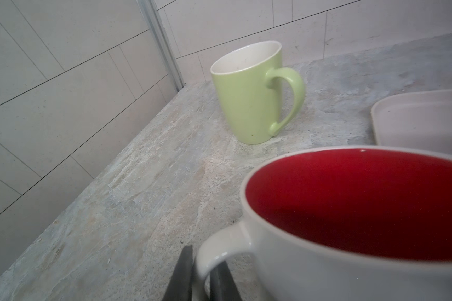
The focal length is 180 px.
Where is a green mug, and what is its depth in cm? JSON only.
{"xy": [247, 71], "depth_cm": 18.0}
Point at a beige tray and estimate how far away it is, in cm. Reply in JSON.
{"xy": [403, 112], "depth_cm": 19.1}
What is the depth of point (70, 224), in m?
0.271
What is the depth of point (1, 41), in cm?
27.4
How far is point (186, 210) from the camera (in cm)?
20.9
